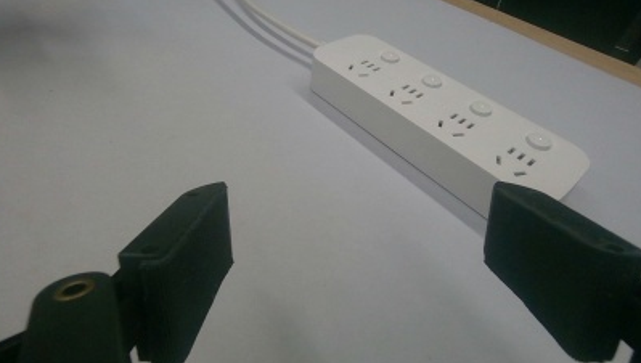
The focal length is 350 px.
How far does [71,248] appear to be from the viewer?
0.585 feet

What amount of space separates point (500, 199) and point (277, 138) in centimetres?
18.0

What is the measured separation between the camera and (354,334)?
16.1cm

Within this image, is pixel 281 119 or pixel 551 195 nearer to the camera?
pixel 551 195

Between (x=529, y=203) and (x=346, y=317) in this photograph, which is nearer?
(x=529, y=203)

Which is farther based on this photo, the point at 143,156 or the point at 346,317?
the point at 143,156

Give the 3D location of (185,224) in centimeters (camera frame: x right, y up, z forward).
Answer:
(-2.9, -0.9, 7.4)

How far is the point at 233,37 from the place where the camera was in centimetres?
34.7

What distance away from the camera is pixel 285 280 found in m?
0.177

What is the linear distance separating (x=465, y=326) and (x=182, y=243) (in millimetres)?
150

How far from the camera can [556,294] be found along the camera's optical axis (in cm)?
7.5

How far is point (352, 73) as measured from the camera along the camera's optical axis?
257 millimetres

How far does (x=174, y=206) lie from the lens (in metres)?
0.082

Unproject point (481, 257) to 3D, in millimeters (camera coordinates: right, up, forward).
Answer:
(90, -43, 195)

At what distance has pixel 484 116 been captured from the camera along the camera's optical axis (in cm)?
22.9

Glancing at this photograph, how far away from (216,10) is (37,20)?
0.569 ft
